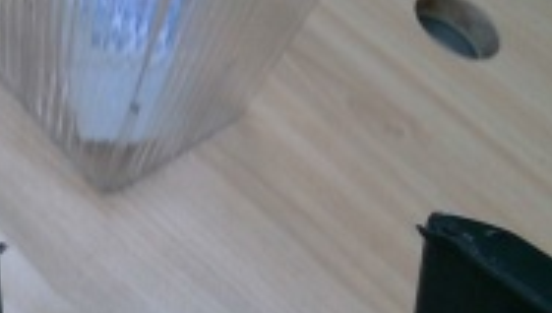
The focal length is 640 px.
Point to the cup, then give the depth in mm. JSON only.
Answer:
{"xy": [152, 19], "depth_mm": 156}

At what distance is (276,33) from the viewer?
0.722 feet

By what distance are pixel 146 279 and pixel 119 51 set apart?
0.263 ft

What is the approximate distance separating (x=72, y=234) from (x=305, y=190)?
96 mm

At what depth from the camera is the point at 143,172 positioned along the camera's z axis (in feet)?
0.746

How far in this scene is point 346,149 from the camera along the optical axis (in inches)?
11.16

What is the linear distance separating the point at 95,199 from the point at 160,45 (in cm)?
8.0

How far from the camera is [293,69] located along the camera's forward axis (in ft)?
0.983

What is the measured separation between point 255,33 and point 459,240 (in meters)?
0.124

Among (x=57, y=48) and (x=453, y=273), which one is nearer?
(x=453, y=273)

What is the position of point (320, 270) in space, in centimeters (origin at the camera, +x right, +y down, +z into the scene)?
(1.6, 4.2, 24.2)

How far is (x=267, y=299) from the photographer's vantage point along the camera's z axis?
0.739 ft

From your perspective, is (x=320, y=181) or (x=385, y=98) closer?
(x=320, y=181)

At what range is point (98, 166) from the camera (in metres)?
0.214

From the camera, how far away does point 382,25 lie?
0.345 meters

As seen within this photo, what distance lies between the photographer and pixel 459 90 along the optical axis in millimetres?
337

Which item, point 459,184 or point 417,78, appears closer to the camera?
point 459,184

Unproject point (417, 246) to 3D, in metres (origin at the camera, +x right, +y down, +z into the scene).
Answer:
(0.055, 0.036, 0.268)
